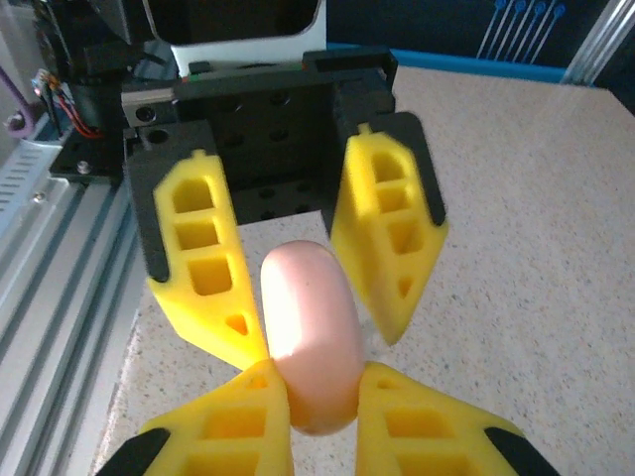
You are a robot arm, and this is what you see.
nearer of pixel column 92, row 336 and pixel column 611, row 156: Pixel column 92, row 336.
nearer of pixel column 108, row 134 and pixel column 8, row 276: Pixel column 8, row 276.
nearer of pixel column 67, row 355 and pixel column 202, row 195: Pixel column 202, row 195.
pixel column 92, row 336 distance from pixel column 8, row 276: 9.5 cm.
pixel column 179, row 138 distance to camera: 11.6 cm.
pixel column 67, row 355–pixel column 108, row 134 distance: 24.6 cm.
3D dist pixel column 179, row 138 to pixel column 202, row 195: 1.9 cm.
